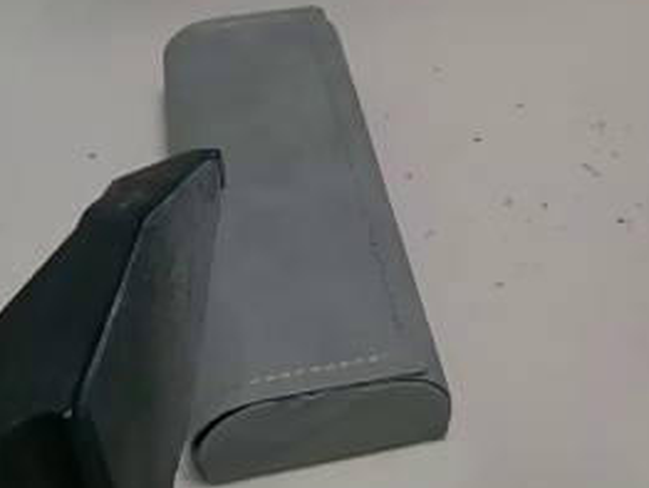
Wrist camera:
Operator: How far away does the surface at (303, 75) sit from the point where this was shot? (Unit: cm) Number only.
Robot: 29.3
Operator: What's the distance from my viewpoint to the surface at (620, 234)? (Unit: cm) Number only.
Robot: 27.3
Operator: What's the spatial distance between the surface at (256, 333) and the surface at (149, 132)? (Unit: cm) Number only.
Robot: 12.0
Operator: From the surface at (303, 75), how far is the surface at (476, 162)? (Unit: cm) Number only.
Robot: 6.0
